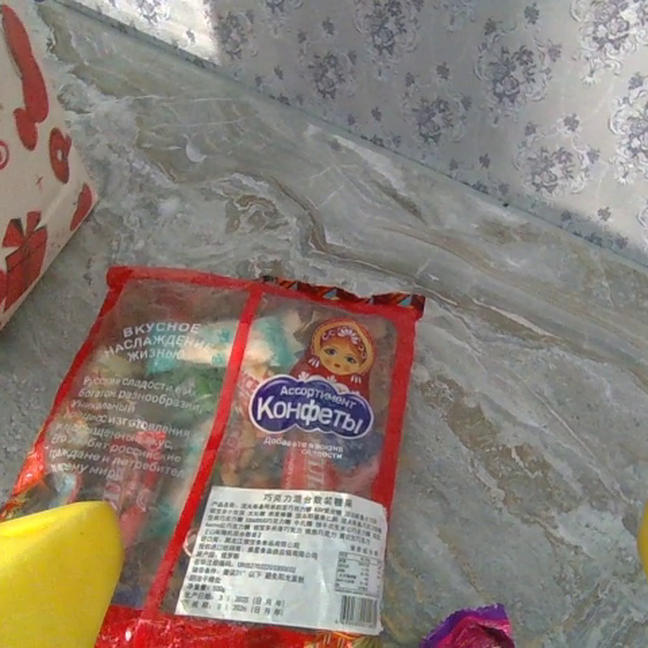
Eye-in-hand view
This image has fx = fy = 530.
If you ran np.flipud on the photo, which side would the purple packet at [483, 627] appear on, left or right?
right
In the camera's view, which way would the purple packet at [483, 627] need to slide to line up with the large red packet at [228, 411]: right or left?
left
